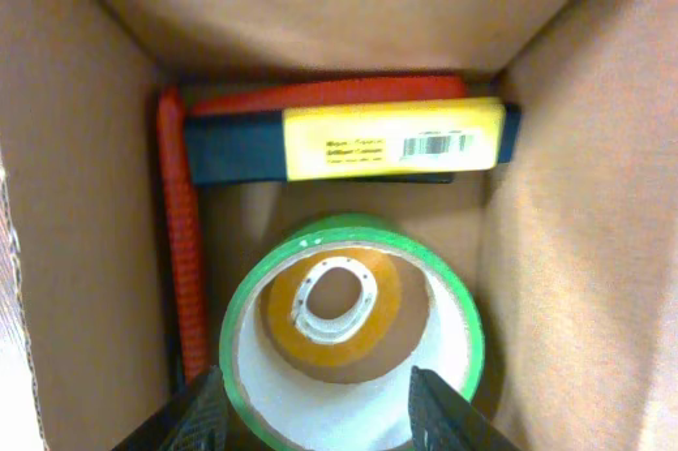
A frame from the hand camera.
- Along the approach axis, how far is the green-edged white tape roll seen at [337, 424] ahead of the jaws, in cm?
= 5.2
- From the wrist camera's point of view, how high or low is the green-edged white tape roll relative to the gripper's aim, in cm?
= down 7.0
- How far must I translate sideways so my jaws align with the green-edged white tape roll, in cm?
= right 0.7
